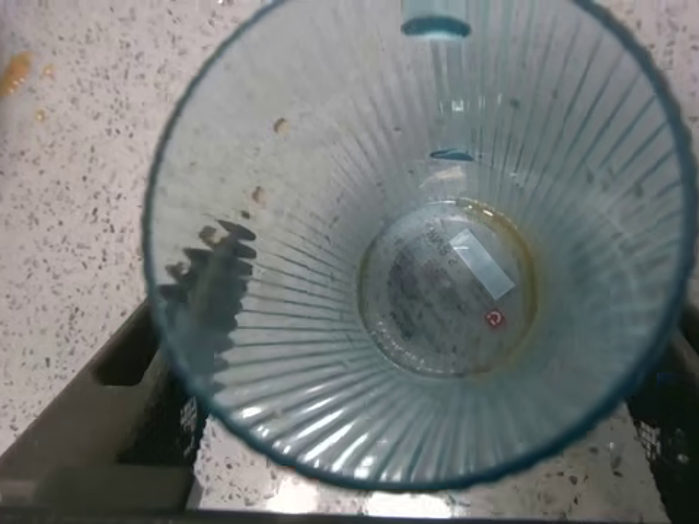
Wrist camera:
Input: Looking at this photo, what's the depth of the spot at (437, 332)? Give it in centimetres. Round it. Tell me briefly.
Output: In camera coordinates, the spot at (437, 332) has a depth of 16 centimetres.
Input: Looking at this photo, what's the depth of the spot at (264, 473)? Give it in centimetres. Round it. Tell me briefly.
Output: In camera coordinates, the spot at (264, 473) has a depth of 18 centimetres.
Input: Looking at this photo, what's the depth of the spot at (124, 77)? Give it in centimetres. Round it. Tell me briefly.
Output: In camera coordinates, the spot at (124, 77) has a depth of 23 centimetres.
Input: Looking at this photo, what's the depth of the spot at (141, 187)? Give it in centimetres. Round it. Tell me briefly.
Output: In camera coordinates, the spot at (141, 187) has a depth of 22 centimetres.
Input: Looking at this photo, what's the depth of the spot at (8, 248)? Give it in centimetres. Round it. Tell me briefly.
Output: In camera coordinates, the spot at (8, 248) has a depth of 23 centimetres.
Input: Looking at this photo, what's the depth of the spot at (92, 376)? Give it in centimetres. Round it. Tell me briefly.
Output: In camera coordinates, the spot at (92, 376) has a depth of 8 centimetres.
